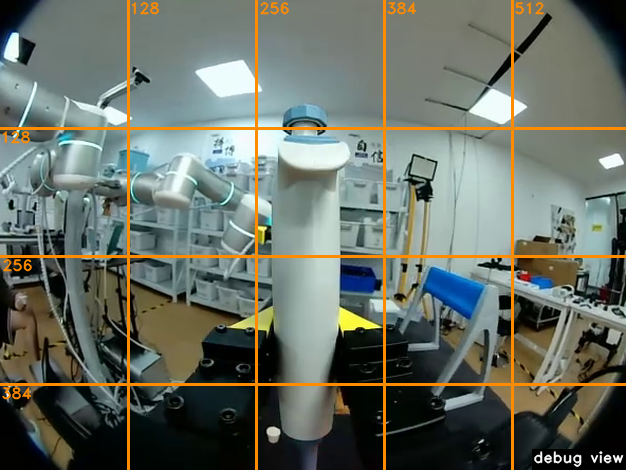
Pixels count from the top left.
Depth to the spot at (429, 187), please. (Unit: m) ~1.99 m
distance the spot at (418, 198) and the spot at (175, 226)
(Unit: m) ~2.81 m
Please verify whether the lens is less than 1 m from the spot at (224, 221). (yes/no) No
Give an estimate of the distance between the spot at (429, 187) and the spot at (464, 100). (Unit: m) ~1.16 m
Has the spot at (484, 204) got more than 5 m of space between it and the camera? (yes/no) No
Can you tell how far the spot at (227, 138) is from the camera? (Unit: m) ~2.81 m
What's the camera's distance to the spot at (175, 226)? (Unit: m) ~2.29 m
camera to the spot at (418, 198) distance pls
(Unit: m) ~2.24 m
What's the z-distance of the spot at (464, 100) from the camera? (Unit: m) ~1.69 m
